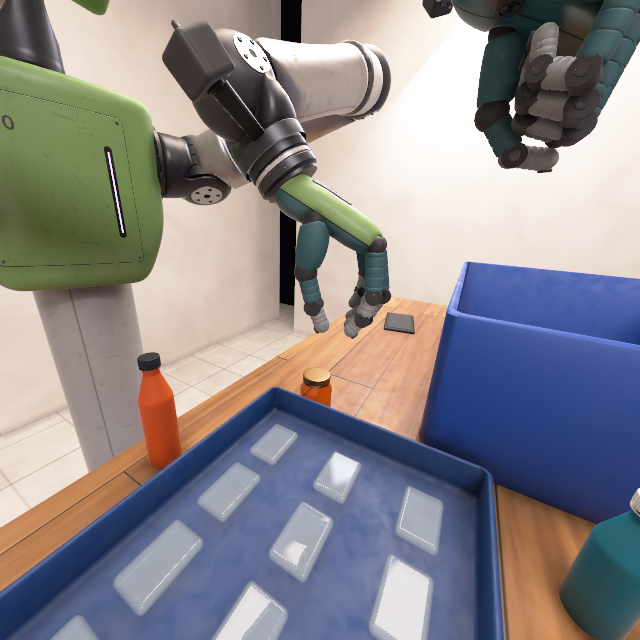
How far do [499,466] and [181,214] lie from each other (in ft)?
7.649

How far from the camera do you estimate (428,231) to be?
2.099 m

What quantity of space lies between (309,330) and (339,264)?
795 mm

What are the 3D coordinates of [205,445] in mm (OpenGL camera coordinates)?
(-178, -195, -419)

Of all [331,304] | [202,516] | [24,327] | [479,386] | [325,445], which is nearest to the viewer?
[202,516]

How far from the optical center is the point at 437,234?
2.074 meters

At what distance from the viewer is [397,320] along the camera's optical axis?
1148 mm

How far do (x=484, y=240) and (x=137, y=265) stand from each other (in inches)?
84.60

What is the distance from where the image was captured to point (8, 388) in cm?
141.8

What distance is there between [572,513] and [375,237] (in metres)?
0.505

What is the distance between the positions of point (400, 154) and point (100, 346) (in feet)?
7.419

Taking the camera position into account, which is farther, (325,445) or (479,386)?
(325,445)

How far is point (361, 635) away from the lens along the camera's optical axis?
10.39 inches

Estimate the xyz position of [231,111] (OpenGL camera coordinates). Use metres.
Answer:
(-0.058, 0.137, -0.178)

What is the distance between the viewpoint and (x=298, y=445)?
0.484m

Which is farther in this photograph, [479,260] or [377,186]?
[377,186]

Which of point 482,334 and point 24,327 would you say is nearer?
point 482,334

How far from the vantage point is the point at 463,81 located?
5.784 ft

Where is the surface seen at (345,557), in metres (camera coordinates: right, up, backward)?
(0.031, -0.286, -0.325)

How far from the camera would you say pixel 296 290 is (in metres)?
2.852

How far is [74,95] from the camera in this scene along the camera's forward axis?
1.243 ft

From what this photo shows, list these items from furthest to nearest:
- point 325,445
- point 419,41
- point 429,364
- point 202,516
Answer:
1. point 419,41
2. point 429,364
3. point 325,445
4. point 202,516

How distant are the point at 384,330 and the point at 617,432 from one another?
0.741 meters
